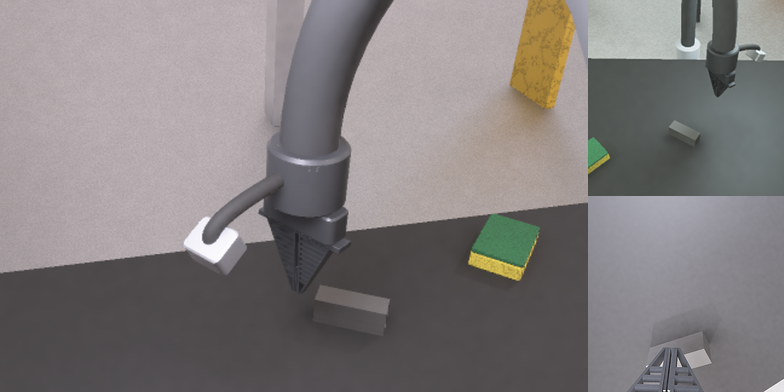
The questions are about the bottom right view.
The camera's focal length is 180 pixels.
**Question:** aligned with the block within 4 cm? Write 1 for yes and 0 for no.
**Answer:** 0

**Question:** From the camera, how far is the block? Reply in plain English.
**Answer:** It's about 22.8 cm away.

